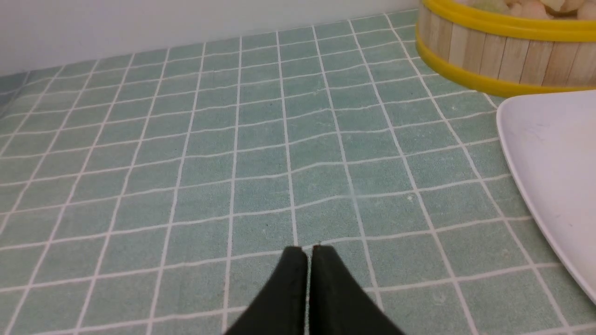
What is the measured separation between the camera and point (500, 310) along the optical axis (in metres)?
0.241

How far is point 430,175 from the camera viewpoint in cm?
32.6

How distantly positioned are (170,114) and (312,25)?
234 mm

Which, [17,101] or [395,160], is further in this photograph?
[17,101]

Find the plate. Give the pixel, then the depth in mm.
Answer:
(554,153), 319 mm

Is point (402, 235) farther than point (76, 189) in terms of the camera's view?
No

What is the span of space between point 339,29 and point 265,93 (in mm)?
161

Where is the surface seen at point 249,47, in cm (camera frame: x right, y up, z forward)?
(-6.3, 15.8, 53.1)

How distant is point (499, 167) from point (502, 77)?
0.343ft

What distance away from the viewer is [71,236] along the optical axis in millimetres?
325

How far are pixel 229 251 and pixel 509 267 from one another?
181 millimetres

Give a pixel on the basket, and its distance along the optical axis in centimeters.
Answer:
(503, 56), 36.9 centimeters

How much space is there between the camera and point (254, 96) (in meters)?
0.446

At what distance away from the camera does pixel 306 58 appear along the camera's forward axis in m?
0.491

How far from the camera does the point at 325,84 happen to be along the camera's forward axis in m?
0.444

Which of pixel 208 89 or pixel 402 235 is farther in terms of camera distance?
pixel 208 89

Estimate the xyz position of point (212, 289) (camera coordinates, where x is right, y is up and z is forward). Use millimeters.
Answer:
(-57, -76, 274)

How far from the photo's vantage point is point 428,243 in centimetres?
28.0

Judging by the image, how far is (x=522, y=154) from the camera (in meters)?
0.317
